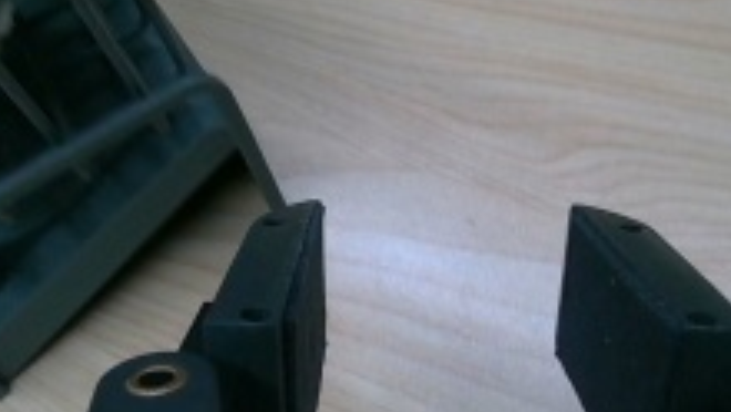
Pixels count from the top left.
In terms of depth, which comes first from the camera: the spot at pixel (370, 94) or the spot at pixel (363, 260)?
spot at pixel (363, 260)
Which object, the spot at pixel (393, 11) or the spot at pixel (174, 157), has more distance to the camera?
spot at pixel (393, 11)
What's the depth to the spot at pixel (111, 177)? In mm, please. Leave out the unit.
182
In this picture, how far from the camera is the spot at pixel (207, 88)? In mm, please. Leave out the unit.
172
What's the distance to the spot at pixel (659, 28) from the camera position? In mm, please. Leave out the unit.
222
